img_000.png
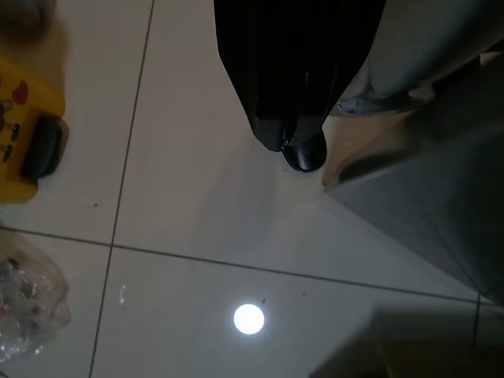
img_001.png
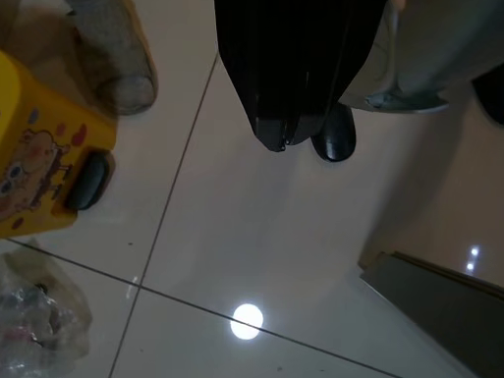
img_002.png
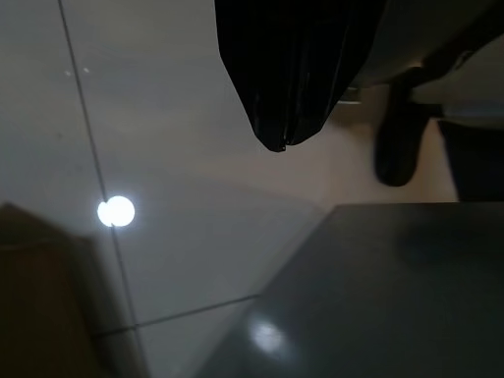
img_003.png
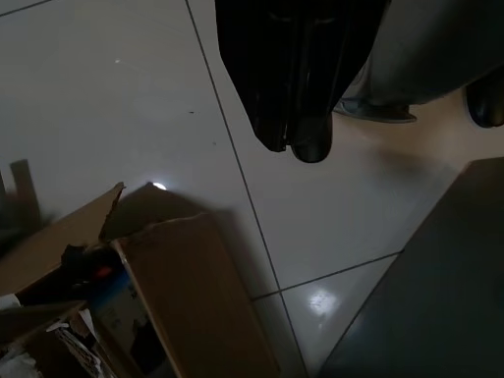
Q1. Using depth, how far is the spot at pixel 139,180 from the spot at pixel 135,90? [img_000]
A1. approx. 0.150m

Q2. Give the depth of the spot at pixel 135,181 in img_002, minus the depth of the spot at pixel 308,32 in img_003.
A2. 0.550m

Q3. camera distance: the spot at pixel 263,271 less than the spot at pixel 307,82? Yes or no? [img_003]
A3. no

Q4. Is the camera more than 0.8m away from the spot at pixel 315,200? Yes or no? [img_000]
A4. no

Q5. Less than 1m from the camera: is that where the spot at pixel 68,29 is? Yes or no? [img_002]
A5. yes

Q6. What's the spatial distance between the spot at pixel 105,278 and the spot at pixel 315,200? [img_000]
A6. approx. 0.369m

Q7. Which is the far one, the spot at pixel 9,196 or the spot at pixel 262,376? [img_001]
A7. the spot at pixel 262,376

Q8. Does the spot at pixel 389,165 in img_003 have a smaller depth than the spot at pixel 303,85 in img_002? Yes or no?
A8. no

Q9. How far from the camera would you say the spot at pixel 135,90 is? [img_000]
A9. approx. 0.650m

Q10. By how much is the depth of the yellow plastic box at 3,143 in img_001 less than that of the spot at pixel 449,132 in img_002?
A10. 0.279m

